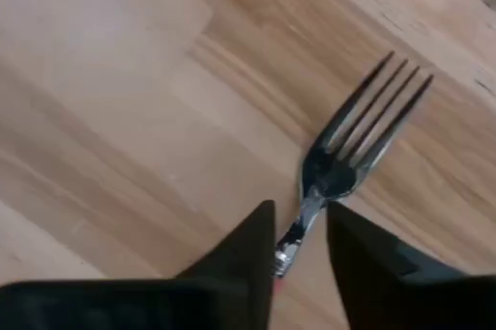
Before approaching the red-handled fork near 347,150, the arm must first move 0.021 m to the right and 0.012 m up.
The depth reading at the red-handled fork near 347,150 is 0.135 m.
